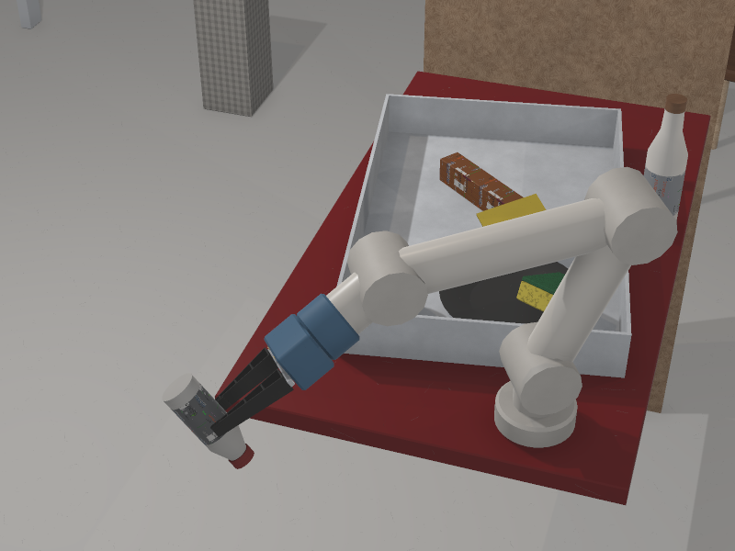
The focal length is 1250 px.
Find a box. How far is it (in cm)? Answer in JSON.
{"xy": [474, 183], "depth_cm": 199.5}
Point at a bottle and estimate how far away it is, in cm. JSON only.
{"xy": [204, 417], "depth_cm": 147.5}
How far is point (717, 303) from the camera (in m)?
3.109
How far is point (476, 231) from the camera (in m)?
1.475
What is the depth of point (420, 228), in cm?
196.8
